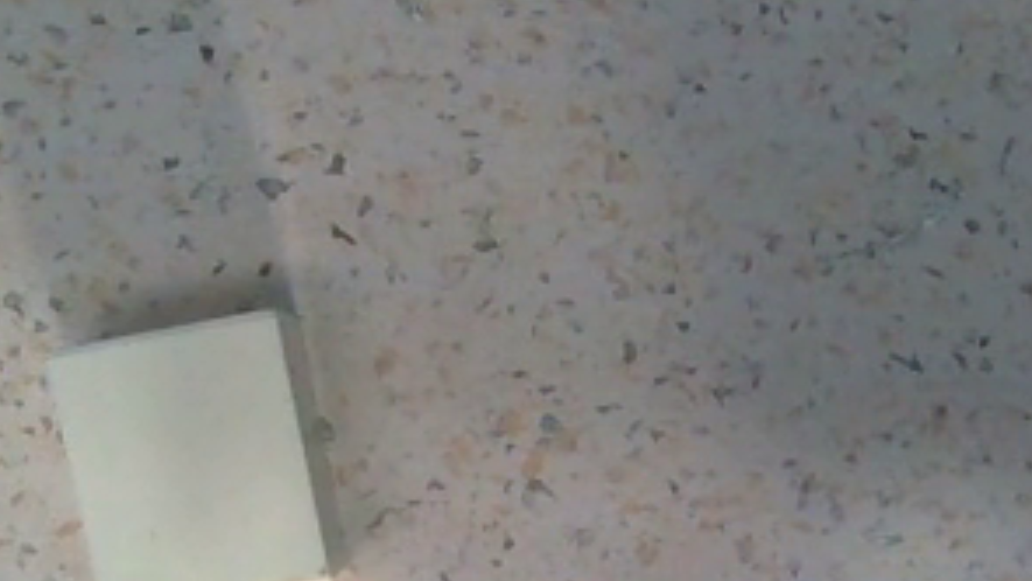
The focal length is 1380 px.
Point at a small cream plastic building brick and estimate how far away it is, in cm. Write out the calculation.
Pixel: (180, 418)
Opposite edges: (80, 505), (314, 461)
Span in the image = sqrt((314 - 80)**2 + (505 - 461)**2) = 238 px
Actual span ~ 3.2 cm
Distance from the camera = focal length * actual span / span in the image = 1380 * 3.2 / 238 = 18.6 cm
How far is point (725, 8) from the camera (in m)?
0.202
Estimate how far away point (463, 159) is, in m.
0.201
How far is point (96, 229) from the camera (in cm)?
19.7
